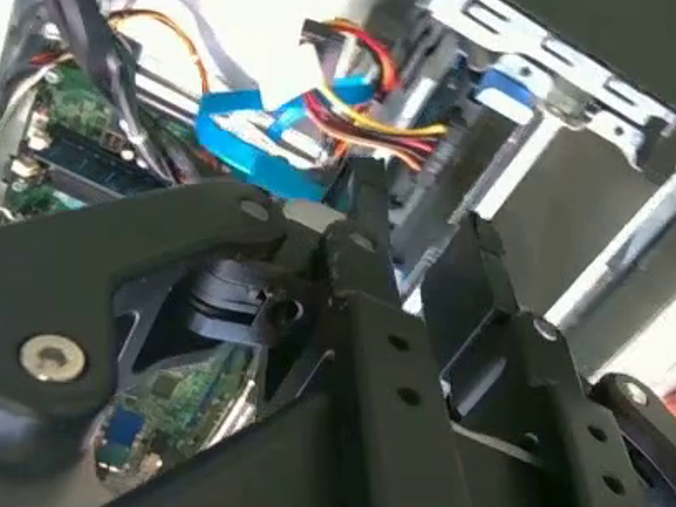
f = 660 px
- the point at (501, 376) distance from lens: 0.11 meters.
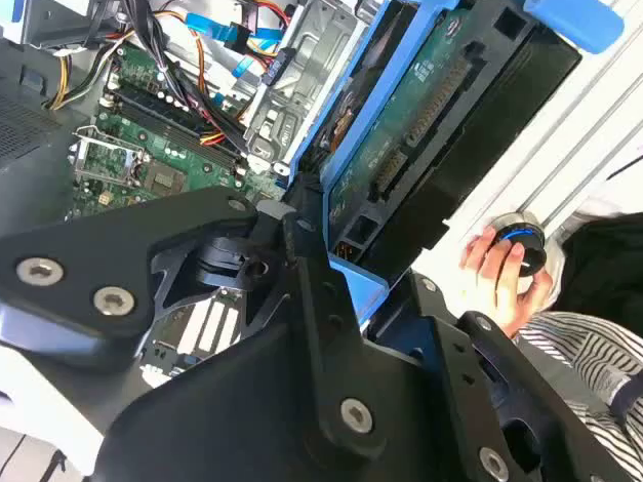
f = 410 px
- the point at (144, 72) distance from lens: 0.40 meters.
